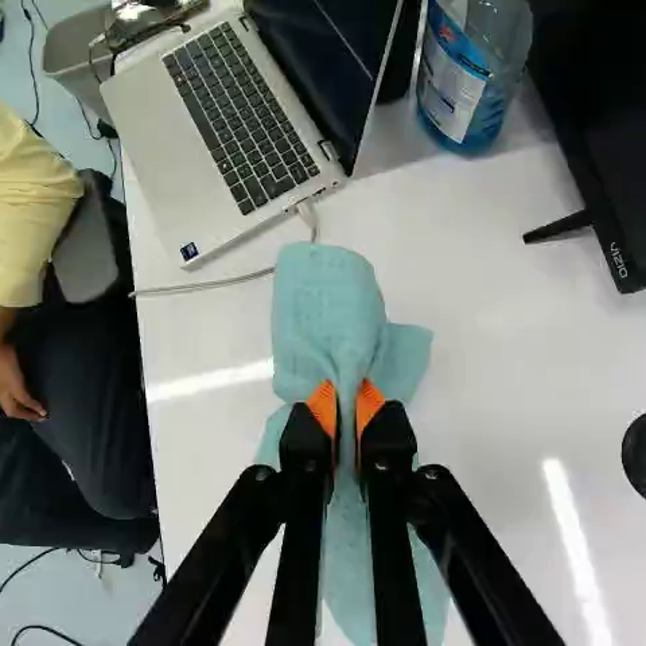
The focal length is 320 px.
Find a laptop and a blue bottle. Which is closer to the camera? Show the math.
Laptop: pixel (242, 120), depth ≈ 39.2 cm
Blue bottle: pixel (475, 39), depth ≈ 25.8 cm
Depths: 25.8 < 39.2
Closer: blue bottle
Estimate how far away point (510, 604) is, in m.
0.081
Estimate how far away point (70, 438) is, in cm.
53.8
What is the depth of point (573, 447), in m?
0.302
